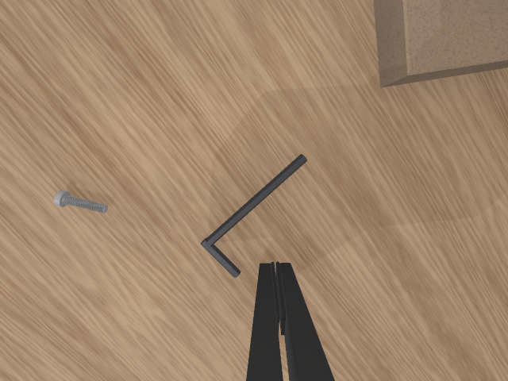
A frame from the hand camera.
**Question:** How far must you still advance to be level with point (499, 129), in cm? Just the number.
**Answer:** 3.3

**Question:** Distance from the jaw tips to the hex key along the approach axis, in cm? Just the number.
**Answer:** 0.6

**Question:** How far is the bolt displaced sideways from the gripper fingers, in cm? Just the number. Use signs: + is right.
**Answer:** -9.2

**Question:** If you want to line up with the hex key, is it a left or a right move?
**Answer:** left

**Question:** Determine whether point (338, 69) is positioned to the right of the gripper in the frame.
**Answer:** Yes.

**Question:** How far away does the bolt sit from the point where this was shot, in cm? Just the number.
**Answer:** 11.5

